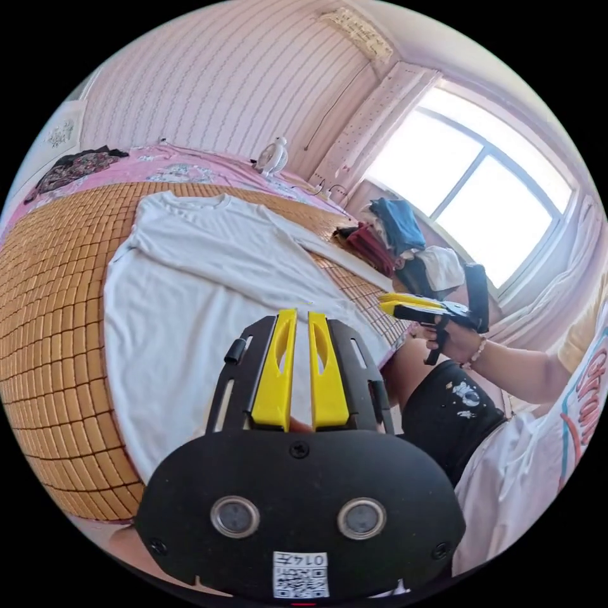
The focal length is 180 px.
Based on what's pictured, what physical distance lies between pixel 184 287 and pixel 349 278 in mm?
485

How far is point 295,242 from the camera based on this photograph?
542 mm

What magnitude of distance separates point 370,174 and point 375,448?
8.038 feet

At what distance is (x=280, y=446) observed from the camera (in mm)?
46

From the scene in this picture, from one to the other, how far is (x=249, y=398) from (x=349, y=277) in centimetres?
57.9

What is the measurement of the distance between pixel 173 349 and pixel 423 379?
20.91 inches

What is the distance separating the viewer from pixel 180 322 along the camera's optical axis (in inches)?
8.84

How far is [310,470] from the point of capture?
1.56 inches

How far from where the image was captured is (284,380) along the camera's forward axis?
74mm

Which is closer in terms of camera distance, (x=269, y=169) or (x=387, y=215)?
(x=387, y=215)

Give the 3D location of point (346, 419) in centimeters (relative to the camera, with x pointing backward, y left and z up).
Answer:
(-6.0, -1.5, -4.2)

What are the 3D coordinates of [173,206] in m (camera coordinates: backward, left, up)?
(-0.380, 0.387, 0.299)

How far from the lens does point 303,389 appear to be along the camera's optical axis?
25.7 centimetres

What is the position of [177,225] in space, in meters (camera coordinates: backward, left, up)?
(-0.345, 0.323, 0.209)

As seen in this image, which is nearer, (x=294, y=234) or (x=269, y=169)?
(x=294, y=234)

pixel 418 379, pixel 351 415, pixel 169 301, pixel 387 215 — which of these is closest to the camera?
pixel 351 415

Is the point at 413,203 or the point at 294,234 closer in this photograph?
the point at 294,234

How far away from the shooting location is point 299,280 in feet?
1.401

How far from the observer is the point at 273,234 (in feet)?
1.762

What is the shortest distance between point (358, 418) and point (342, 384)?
0.056 ft

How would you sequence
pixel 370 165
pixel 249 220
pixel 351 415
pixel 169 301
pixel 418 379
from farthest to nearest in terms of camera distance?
pixel 370 165 → pixel 249 220 → pixel 418 379 → pixel 169 301 → pixel 351 415

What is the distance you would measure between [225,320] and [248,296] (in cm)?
7.0

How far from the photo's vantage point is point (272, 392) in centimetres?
6.9
